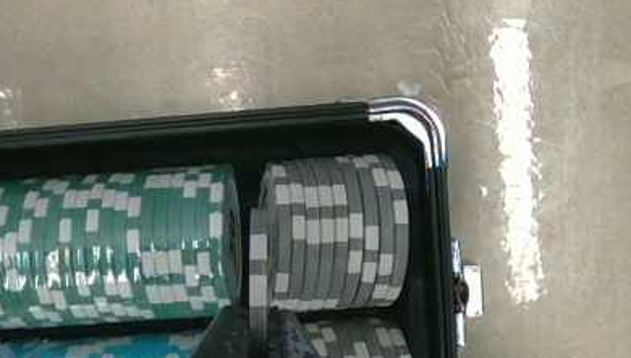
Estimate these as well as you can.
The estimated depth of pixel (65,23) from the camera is 20.9 cm.
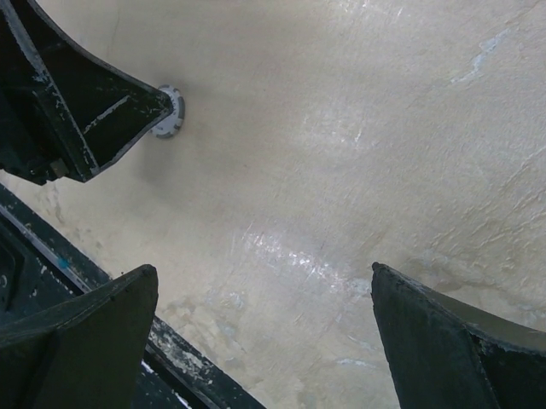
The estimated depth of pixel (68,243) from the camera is 35.6 cm.
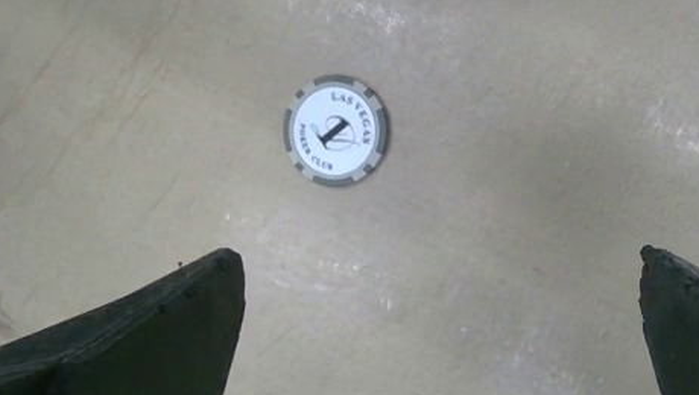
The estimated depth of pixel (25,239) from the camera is 29.9 cm.
